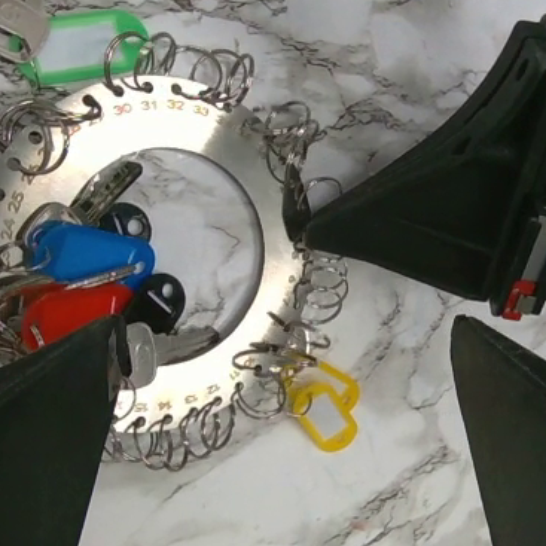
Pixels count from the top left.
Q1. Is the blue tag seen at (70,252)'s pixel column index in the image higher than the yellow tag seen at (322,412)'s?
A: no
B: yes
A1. A

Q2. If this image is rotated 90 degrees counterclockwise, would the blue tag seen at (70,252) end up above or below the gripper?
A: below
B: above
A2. A

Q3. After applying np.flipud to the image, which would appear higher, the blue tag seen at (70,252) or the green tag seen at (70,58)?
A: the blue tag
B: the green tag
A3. A

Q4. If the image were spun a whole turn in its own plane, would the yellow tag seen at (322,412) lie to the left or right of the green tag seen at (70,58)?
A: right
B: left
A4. A

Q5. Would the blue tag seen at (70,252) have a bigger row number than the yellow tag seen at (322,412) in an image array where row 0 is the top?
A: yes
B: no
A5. B

